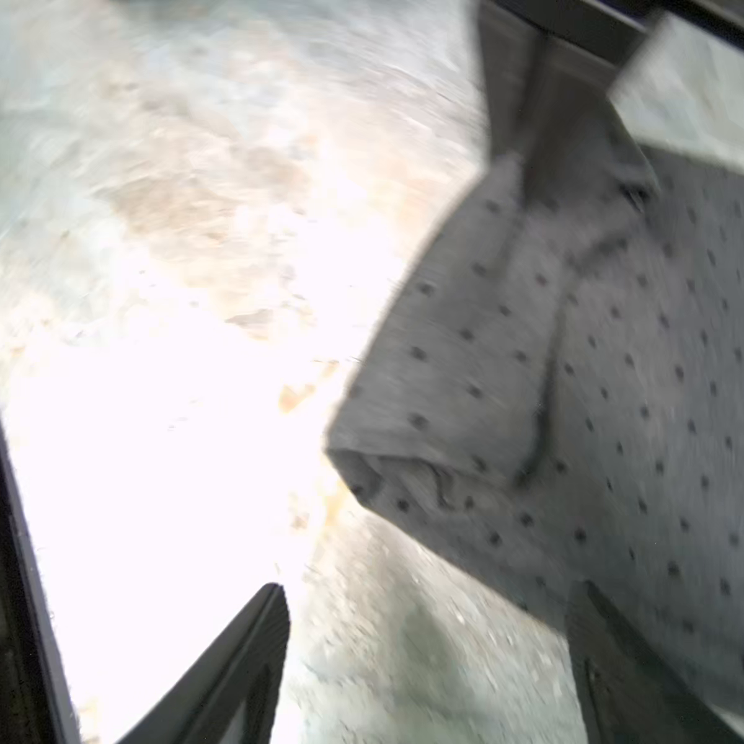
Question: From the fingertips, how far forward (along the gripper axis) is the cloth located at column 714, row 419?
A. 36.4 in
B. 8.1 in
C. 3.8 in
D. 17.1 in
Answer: C

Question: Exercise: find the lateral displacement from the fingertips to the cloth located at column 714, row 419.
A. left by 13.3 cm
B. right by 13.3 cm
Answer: B

